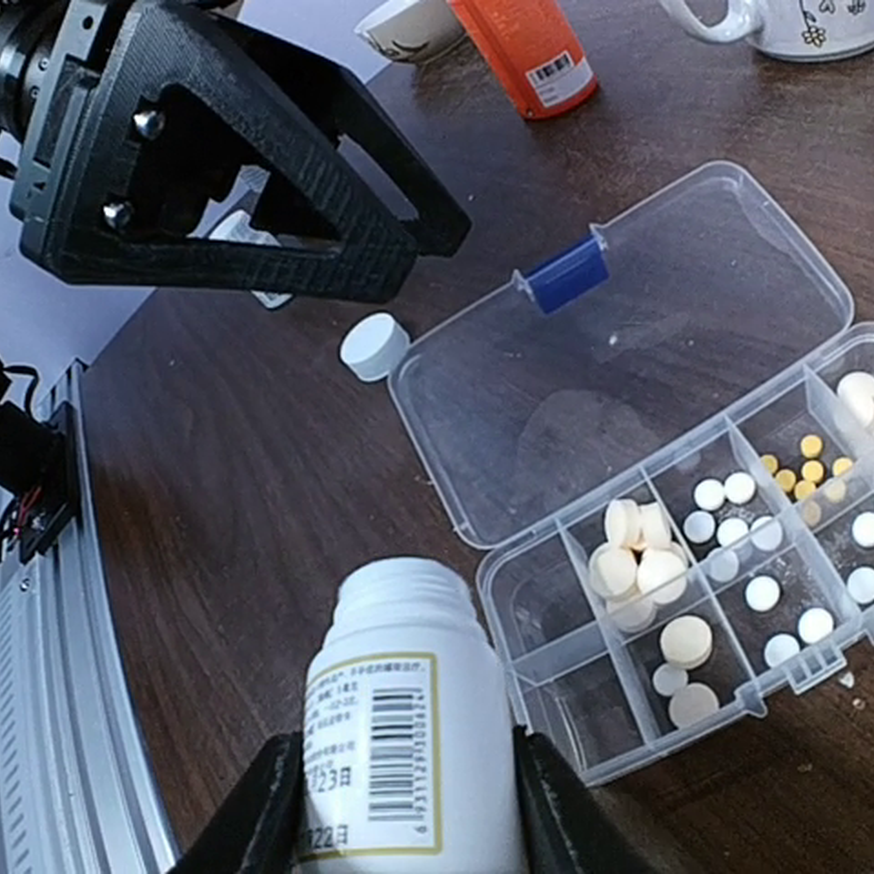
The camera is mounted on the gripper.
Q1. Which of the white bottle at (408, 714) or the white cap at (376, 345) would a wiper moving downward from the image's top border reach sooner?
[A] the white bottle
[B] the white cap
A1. B

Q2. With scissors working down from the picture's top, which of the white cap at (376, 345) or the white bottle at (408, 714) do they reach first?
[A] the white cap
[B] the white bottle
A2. A

